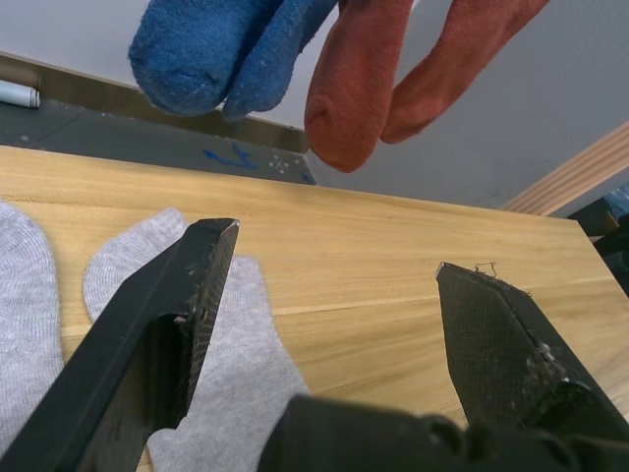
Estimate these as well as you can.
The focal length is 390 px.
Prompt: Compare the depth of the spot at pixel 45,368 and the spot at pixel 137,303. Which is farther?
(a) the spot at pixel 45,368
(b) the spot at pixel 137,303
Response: (a)

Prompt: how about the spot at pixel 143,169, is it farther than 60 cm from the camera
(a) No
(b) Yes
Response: (a)

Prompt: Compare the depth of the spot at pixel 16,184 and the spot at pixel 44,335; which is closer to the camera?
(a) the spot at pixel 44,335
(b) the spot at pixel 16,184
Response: (a)

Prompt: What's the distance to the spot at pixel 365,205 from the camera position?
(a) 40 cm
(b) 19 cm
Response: (a)

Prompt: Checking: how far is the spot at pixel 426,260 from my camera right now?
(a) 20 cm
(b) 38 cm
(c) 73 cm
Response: (b)

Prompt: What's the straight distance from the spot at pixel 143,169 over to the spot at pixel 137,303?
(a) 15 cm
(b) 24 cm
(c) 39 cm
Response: (b)

